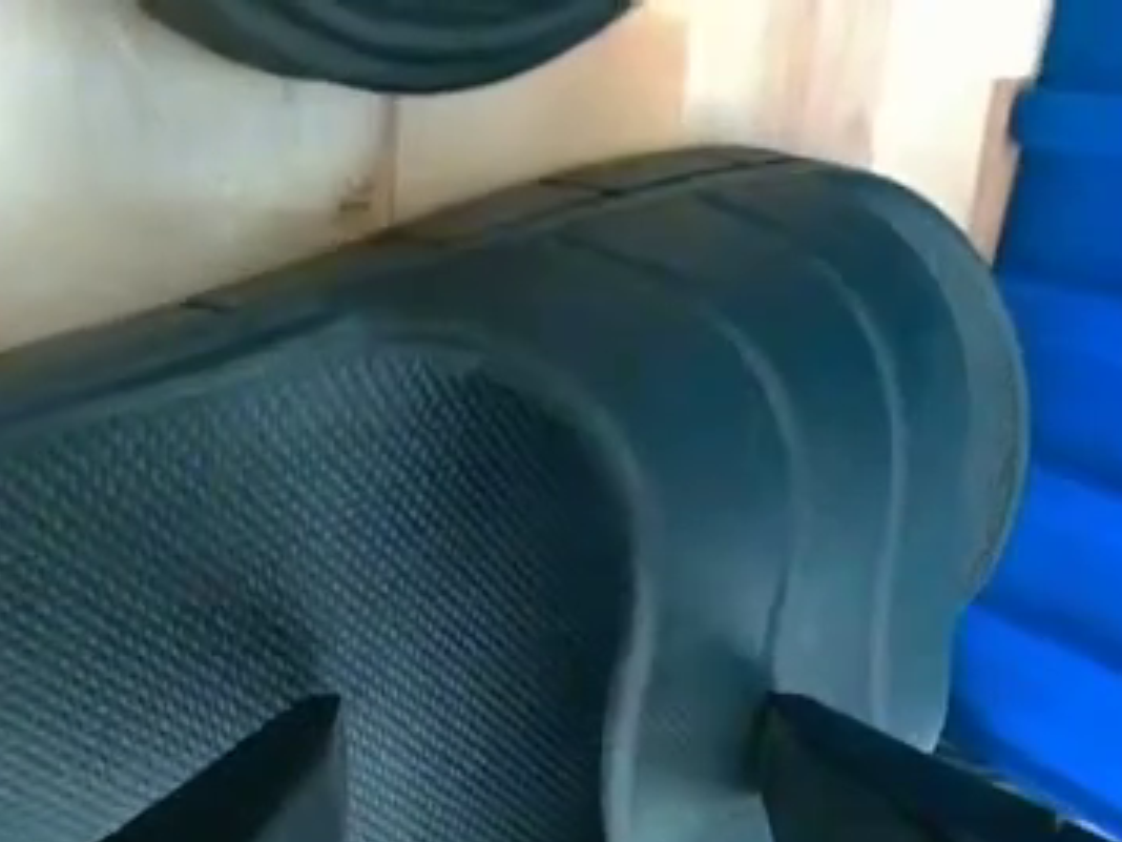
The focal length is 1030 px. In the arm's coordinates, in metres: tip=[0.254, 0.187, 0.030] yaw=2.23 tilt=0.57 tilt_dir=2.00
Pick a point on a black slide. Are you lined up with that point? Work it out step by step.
Black slide: at (540, 477)
Going straight down, the gripper lands at: (583, 733)
Error right in the image ≈ 0.011 m (as if seen from straight overhead; perspective puts the point's pixel left of the landing spot)
Error up in the image ≈ 0.018 m
Image right, in the arm's axes = (cos(yaw), sin(yaw)) = (cos(2.23), sin(2.23)) = (-0.612, 0.790)
Image up, in the arm's axes = (-sin(yaw), cos(yaw)) = (-0.790, -0.612)
Move = error right × image right + error up × image up = 0.011 × (-0.612, 0.790) + 0.018 × (-0.790, -0.612) = (-0.021, -0.002) m
Target = tip + move = (0.254, 0.187) + (-0.021, -0.002) = (0.233, 0.185) m
Distance to move = √((-0.021)² + (-0.002)²) = 0.021 m
Lined up (within 0.02 m)? 0.021 ≥ 0.02, so no
